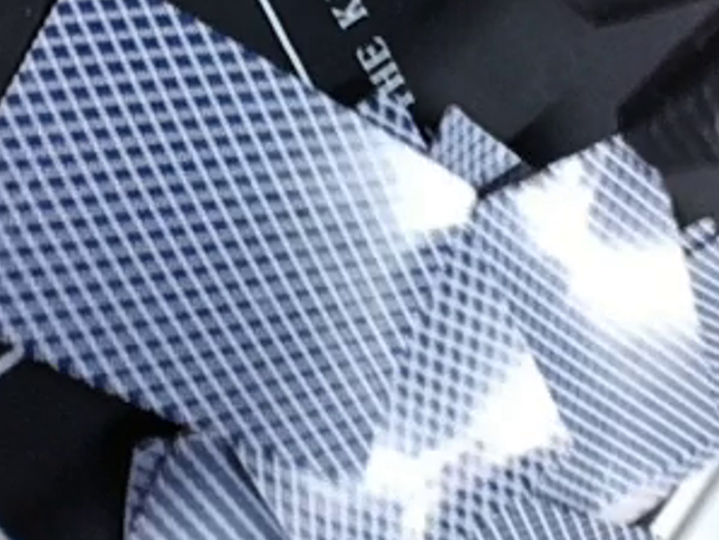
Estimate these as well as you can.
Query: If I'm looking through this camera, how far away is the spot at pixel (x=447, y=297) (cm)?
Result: Its depth is about 15.6 cm.
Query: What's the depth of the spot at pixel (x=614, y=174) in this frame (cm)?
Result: Depth: 17.4 cm.
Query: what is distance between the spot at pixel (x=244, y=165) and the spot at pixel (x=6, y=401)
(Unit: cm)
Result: Straight line: 5.6 cm.
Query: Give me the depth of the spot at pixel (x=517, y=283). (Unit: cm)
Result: I'd say 16.2 cm.
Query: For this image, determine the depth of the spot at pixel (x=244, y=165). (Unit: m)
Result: Looks like 0.137 m.
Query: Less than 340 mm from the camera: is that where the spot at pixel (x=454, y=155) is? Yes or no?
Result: Yes.
